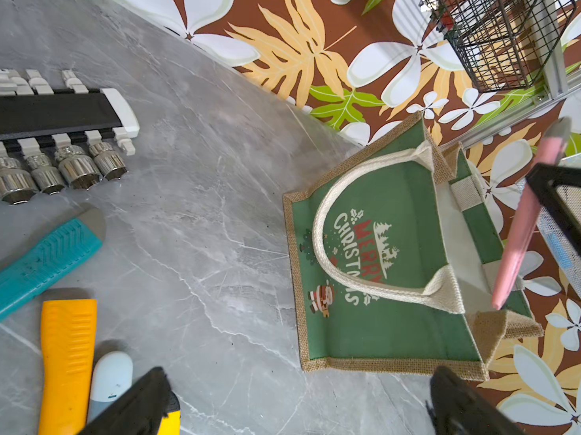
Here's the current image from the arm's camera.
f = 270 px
Swiping the teal cutter toward the gripper: left or right, from the camera's view?
right
If someone said the camera shows the teal cutter on the gripper's left, would you agree or disagree?
agree
